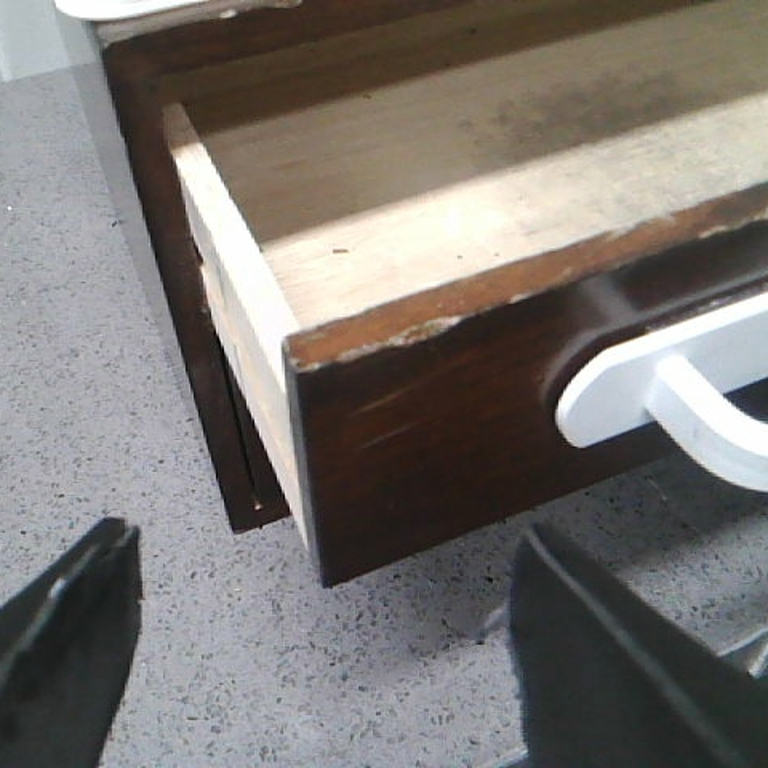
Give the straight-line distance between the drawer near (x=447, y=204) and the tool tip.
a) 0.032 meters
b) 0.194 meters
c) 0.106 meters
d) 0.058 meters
b
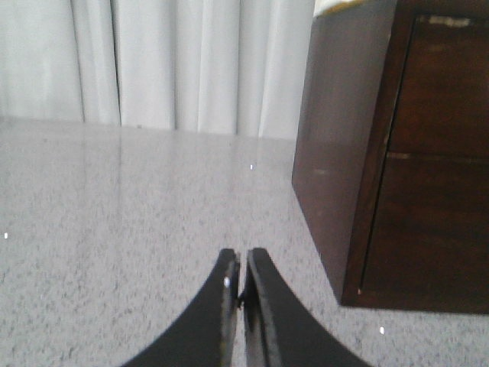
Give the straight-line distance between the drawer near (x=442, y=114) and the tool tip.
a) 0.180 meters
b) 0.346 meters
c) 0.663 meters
a
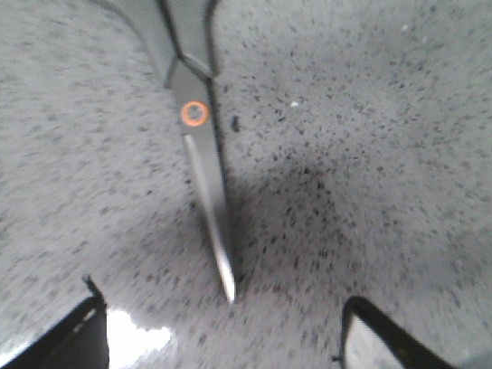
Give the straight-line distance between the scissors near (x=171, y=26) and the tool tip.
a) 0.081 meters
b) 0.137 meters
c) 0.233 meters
b
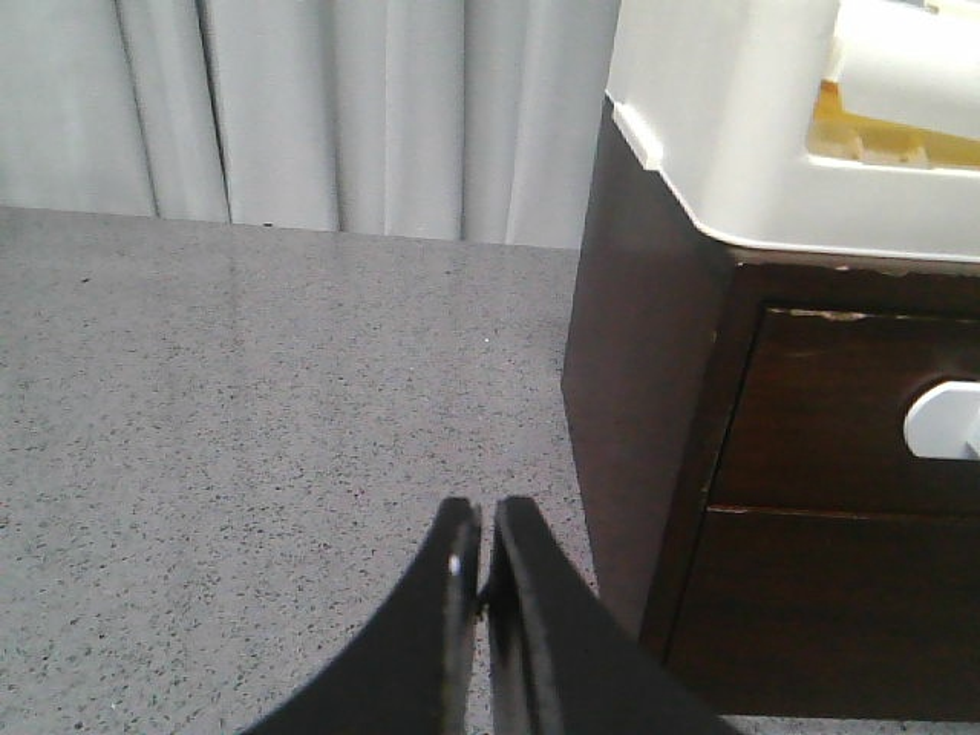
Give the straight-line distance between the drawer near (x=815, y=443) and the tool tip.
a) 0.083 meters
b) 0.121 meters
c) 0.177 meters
c
